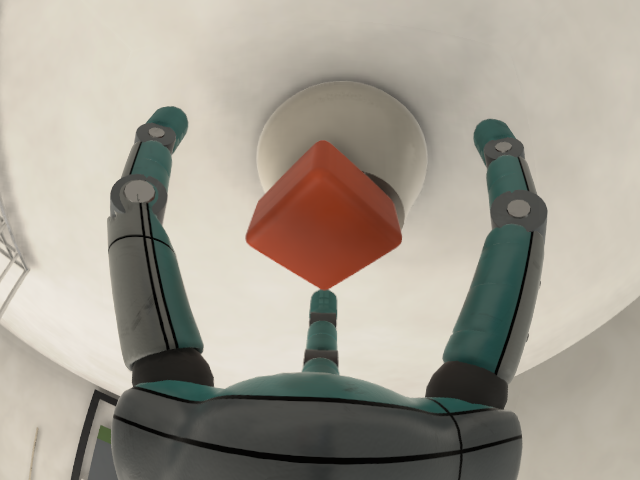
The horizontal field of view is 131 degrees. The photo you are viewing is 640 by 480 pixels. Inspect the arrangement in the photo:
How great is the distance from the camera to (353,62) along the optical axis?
0.13 m

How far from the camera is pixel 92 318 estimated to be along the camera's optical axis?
386 mm

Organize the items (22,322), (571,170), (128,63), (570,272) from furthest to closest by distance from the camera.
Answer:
(22,322)
(570,272)
(571,170)
(128,63)

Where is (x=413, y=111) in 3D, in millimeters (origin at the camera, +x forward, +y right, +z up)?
(145, 54, 75)

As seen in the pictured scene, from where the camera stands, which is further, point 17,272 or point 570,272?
point 17,272

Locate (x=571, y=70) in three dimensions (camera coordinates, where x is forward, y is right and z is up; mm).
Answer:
(104, 163, 110)

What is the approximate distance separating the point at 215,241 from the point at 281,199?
156 millimetres

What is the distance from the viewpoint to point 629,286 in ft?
0.85

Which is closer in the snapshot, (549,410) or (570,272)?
(570,272)

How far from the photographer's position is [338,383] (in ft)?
0.10

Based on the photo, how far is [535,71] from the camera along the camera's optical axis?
0.370 feet

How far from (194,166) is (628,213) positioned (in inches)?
16.72

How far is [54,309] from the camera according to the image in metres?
0.40

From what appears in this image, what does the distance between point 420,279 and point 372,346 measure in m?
0.15

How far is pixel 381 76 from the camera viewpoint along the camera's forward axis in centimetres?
13.2

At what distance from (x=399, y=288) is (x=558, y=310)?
278 mm

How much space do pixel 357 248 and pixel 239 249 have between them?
0.15 m

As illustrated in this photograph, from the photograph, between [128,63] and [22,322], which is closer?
[128,63]

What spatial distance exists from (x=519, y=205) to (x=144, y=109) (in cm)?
20.5

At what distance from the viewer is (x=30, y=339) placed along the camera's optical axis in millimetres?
774

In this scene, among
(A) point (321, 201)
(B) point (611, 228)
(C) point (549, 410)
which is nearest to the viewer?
(A) point (321, 201)

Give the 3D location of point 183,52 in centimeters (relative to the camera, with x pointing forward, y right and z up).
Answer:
(12.2, -7.8, 10.8)

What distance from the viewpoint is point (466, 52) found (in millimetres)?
116
